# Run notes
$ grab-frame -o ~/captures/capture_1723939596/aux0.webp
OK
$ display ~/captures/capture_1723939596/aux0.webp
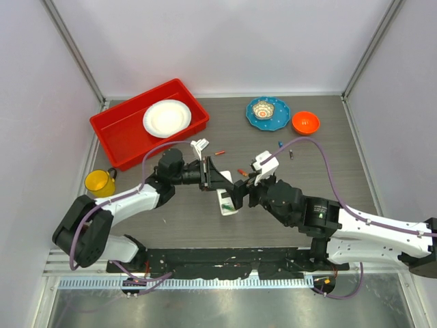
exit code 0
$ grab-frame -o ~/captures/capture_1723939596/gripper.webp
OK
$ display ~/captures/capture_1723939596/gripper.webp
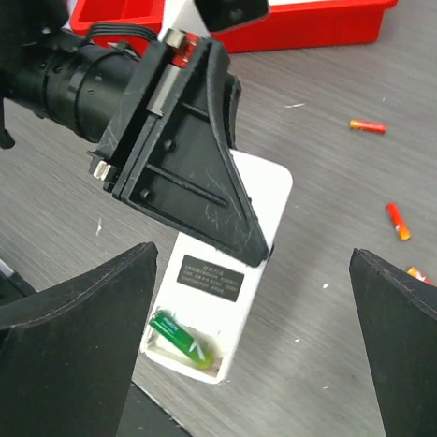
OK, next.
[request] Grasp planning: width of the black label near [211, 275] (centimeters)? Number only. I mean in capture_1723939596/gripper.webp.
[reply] 1.7
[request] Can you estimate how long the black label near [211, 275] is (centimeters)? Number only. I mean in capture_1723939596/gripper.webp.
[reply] 3.6
